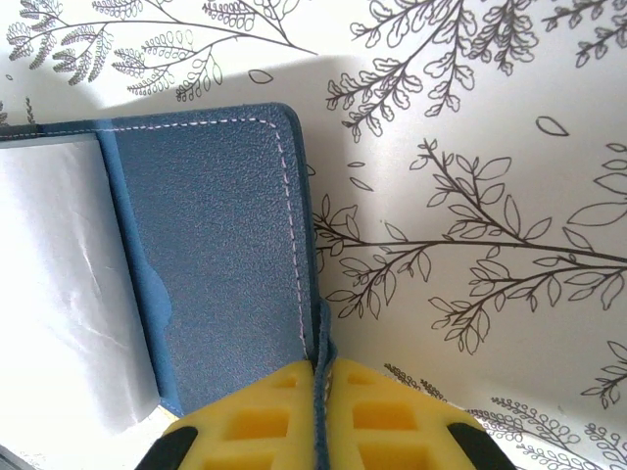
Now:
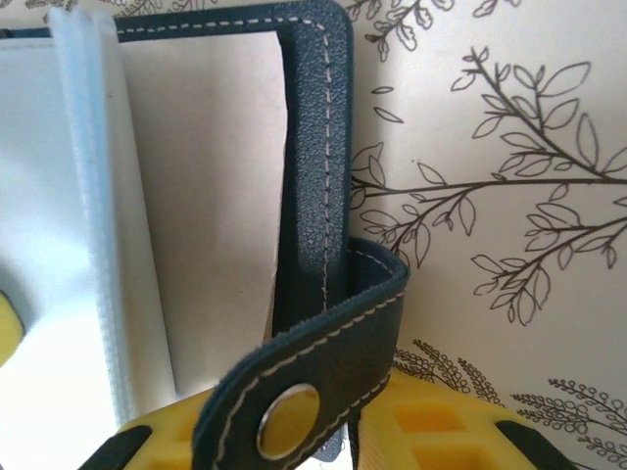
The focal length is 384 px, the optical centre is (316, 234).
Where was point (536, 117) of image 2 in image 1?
[474, 194]
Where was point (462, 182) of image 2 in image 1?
[420, 240]
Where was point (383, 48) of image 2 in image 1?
[356, 132]
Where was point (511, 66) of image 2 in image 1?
[454, 154]
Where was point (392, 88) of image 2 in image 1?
[364, 164]
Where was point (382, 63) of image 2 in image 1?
[355, 143]
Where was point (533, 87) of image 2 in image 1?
[471, 172]
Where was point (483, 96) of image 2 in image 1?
[434, 175]
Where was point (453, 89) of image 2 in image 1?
[411, 168]
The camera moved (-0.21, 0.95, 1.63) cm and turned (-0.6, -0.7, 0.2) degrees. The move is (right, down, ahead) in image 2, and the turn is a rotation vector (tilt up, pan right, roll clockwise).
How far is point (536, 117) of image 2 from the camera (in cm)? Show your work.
Same point in image 1: (474, 194)
Lens distortion: small
Without the rotation = (474, 194) rotated by (0.6, 0.7, -0.2) degrees = (480, 189)
Shift in y = 189 - 117 = 72 px
Pixels from centre = 189 - 234 = -45 px
Depth = (focal length * move down - pixels from centre * move ahead) / shift = (384 * 0.95 - (-45) * 1.63) / 72 = (364.8 - (-73.35)) / 72 = 438.15 / 72 = 6.1 cm
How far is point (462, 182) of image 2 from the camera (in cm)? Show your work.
Same point in image 1: (420, 240)
Lens distortion: small
Without the rotation = (420, 240) rotated by (0.6, 0.7, -0.2) degrees = (425, 236)
Shift in y = 236 - 182 = 54 px
Pixels from centre = 236 - 234 = 2 px
Depth = (focal length * move down - pixels from centre * move ahead) / shift = (384 * 0.95 - 2 * 1.63) / 54 = (364.8 - 3.26) / 54 = 361.54 / 54 = 6.7 cm
